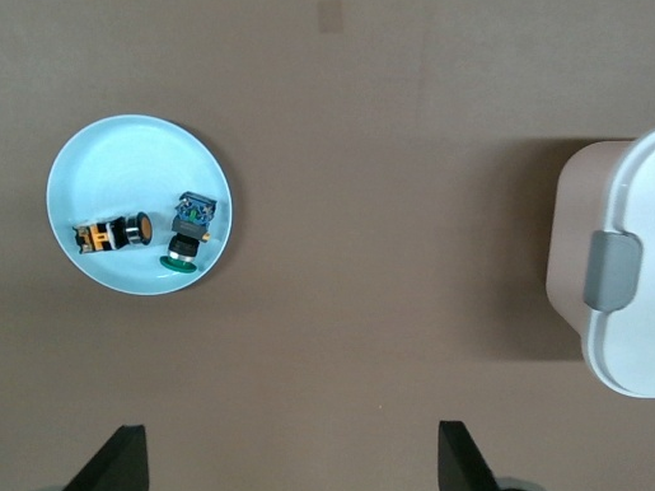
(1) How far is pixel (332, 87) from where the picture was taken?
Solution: 49.3 cm
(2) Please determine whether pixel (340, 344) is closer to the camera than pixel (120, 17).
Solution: Nope
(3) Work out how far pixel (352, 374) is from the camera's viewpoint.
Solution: 57.3 cm
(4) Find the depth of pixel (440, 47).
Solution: 48.8 cm
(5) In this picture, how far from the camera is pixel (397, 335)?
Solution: 56.3 cm
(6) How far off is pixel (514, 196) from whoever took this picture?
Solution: 52.8 cm
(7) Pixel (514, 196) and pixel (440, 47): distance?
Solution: 17.4 cm
